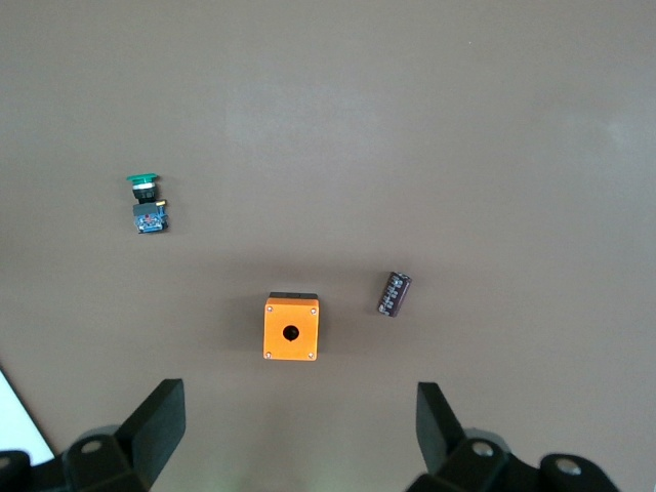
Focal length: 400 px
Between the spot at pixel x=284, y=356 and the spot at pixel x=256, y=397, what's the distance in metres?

It's about 0.126 m.

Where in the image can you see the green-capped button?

x=147, y=201

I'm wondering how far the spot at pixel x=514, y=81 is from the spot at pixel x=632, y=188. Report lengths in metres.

They're about 0.246 m apart.

